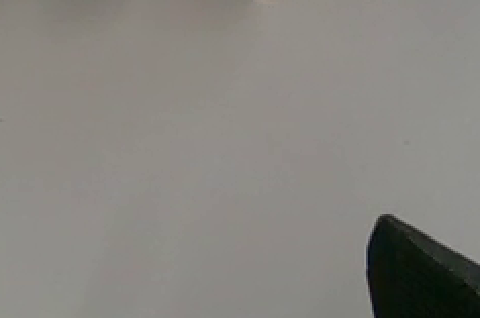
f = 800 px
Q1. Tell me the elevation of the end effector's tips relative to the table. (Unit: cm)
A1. about 26.4 centimetres

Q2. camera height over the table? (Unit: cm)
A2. about 39.2 centimetres

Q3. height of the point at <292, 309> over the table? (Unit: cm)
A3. about 0.0 centimetres

